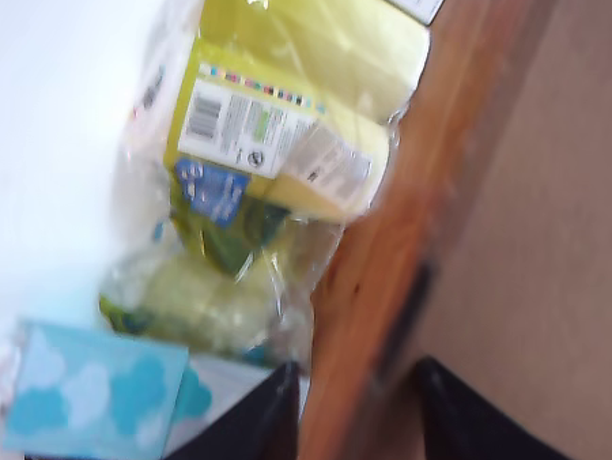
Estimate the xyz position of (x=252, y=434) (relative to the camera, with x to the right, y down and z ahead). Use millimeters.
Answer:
(-9, 33, 98)

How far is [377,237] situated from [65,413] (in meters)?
0.292

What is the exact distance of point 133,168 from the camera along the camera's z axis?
525mm

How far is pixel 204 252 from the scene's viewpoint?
542 mm

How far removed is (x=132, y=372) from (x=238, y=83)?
247 mm

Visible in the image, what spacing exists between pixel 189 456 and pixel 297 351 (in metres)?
0.492

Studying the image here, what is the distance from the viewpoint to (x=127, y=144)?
20.73 inches

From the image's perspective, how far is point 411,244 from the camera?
0.511 m

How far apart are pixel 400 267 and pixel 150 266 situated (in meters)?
0.225

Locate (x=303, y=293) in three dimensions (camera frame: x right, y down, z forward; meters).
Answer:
(-0.002, 0.059, 0.571)

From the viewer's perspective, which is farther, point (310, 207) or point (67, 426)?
point (310, 207)

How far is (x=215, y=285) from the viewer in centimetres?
56.2

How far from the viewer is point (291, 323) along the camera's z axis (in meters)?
0.573

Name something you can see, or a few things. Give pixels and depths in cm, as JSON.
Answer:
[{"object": "blue-white tissue box", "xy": [99, 393], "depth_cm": 49.2}]

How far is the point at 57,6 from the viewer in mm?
572

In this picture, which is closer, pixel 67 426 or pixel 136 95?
pixel 67 426

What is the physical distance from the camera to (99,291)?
1.899 ft
